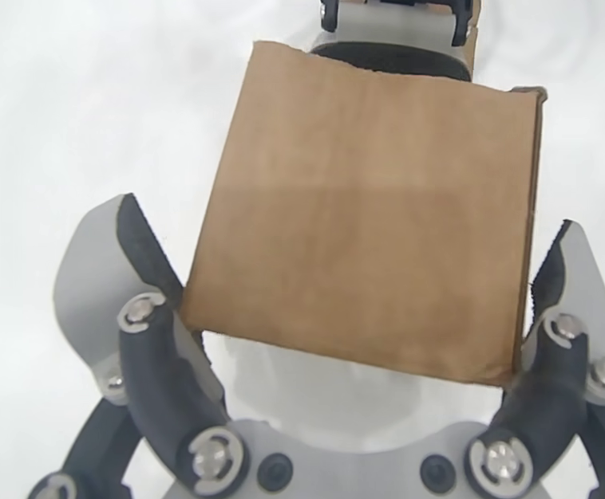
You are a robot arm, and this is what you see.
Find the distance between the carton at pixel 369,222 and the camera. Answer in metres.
Approximately 0.092 m
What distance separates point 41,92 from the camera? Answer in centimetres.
Approximately 20.6 cm
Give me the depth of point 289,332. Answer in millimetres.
Approximately 99 mm
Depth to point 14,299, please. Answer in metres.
Approximately 0.190 m
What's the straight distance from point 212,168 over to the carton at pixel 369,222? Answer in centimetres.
Approximately 11.7 cm
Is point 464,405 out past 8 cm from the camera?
Yes
